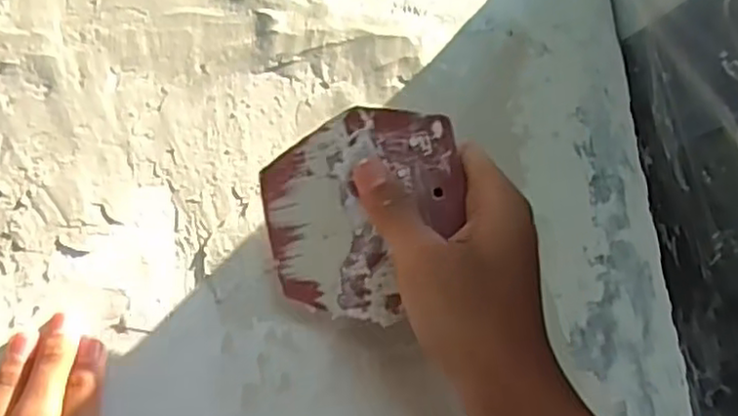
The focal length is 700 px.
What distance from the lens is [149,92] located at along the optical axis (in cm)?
34.4

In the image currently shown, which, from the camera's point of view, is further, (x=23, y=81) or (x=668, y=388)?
(x=668, y=388)

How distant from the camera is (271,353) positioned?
1.108ft

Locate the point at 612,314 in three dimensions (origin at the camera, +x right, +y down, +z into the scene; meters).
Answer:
(0.146, 0.064, 0.416)

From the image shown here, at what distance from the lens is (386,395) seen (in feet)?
1.157

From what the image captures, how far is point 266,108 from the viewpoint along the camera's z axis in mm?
366

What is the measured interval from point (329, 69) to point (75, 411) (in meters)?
0.213

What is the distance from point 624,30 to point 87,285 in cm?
37.4

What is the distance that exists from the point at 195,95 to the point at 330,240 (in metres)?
0.104

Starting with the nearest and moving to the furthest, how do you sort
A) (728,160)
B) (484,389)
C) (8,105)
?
(484,389) → (8,105) → (728,160)

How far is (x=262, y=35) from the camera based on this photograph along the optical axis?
1.224ft

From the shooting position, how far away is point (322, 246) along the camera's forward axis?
327mm

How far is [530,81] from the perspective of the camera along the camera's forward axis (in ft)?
1.433

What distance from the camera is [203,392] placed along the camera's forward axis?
1.056ft

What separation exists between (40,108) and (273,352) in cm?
15.7

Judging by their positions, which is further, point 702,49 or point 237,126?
point 702,49

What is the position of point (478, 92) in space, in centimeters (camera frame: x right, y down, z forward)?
(6.6, -7.0, 42.0)

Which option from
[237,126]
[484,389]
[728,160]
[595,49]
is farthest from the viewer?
[595,49]

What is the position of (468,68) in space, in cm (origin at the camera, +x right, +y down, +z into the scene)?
(6.0, -8.4, 42.0)

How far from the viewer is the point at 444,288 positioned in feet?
0.919

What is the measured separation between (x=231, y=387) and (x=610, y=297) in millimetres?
230

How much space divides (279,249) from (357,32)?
14.1 cm
